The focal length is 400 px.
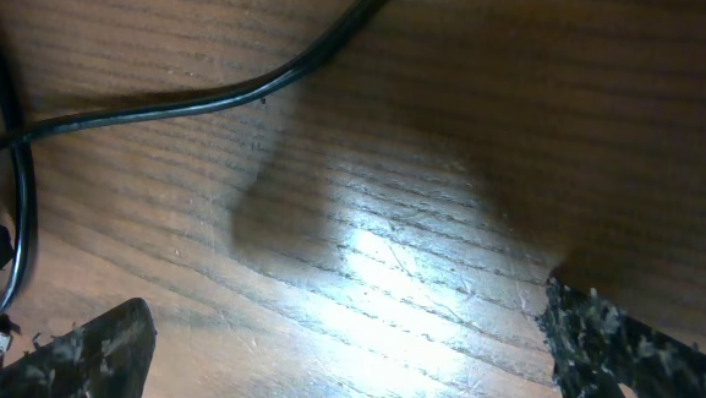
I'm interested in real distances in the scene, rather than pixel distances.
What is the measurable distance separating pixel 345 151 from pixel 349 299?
42 millimetres

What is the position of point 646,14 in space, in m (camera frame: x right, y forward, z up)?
(0.054, 0.073, 0.034)

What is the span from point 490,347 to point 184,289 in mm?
95

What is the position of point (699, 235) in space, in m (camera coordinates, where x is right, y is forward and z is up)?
(0.071, 0.083, -0.008)

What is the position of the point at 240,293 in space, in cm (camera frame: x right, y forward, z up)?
(-3.5, 12.2, -2.9)

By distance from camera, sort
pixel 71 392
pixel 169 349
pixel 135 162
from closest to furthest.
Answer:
pixel 71 392
pixel 135 162
pixel 169 349

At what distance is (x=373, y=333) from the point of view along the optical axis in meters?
0.114

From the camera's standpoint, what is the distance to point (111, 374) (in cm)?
8.0

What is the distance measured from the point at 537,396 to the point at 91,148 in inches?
5.78

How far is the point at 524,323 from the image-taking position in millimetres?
100

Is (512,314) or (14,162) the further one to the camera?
(14,162)

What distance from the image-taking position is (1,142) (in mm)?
121

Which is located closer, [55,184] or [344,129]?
[344,129]

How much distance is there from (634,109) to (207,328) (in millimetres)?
132

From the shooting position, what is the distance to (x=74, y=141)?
12.0cm

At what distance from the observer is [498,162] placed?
89 millimetres

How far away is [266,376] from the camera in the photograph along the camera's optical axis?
0.132 meters

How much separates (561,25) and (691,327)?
72mm

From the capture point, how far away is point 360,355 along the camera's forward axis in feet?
0.386

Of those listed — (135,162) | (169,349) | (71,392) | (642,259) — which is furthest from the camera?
(169,349)

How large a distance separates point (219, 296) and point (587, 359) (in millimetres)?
100

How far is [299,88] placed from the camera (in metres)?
0.095

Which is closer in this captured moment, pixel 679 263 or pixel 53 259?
pixel 679 263
